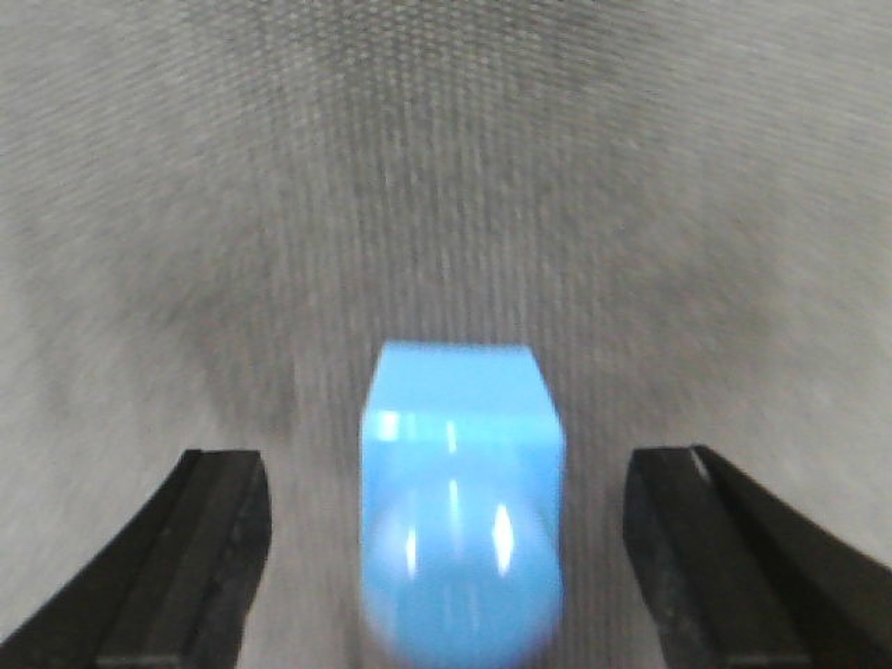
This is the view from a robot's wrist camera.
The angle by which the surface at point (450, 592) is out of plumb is 79 degrees.
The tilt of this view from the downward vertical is 17 degrees.
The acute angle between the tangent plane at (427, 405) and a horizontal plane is 89 degrees.
